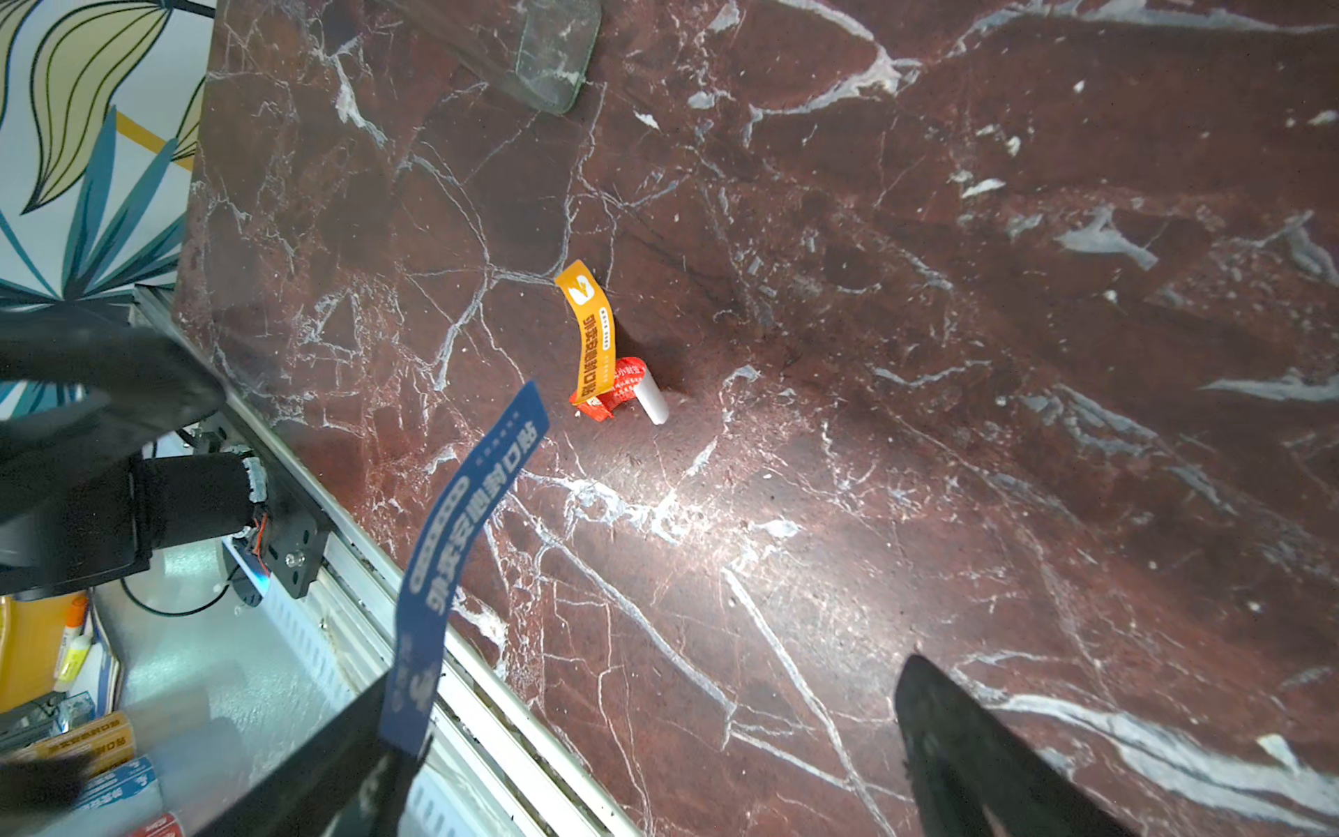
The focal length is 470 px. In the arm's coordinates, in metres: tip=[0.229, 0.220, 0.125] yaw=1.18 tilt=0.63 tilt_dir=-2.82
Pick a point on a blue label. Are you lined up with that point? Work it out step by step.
Blue label: pixel (485, 475)
Going straight down, the gripper lands at: (780, 540)
Error right in the picture ~ -0.033 m
Error up in the picture ~ 0.038 m
Picture right, in the arm's axes = (cos(yaw), sin(yaw)) = (cos(1.18), sin(1.18)) = (0.381, 0.925)
Picture up, in the arm's axes = (-sin(yaw), cos(yaw)) = (-0.925, 0.381)
Move = error right * picture right + error up * picture up = -0.033 * (0.381, 0.925) + 0.038 * (-0.925, 0.381) = (-0.048, -0.016) m
Target = tip + move = (0.229, 0.220) + (-0.048, -0.016) = (0.181, 0.204) m
Distance to move = sqrt((-0.048)**2 + (-0.016)**2) = 0.051 m
Lined up (within 0.02 m)? 0.051 >= 0.02, so no
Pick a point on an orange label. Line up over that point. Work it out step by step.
Orange label: pixel (579, 286)
Going straight down, the gripper lands at: (780, 540)
Error right in the picture ~ -0.100 m
Error up in the picture ~ 0.110 m
Picture right, in the arm's axes = (cos(yaw), sin(yaw)) = (cos(1.18), sin(1.18)) = (0.381, 0.925)
Picture up, in the arm's axes = (-sin(yaw), cos(yaw)) = (-0.925, 0.381)
Move = error right * picture right + error up * picture up = -0.100 * (0.381, 0.925) + 0.110 * (-0.925, 0.381) = (-0.140, -0.051) m
Target = tip + move = (0.229, 0.220) + (-0.140, -0.051) = (0.089, 0.169) m
Distance to move = sqrt((-0.140)**2 + (-0.051)**2) = 0.149 m
Already lined up (within 0.02 m)? 0.149 >= 0.02, so no
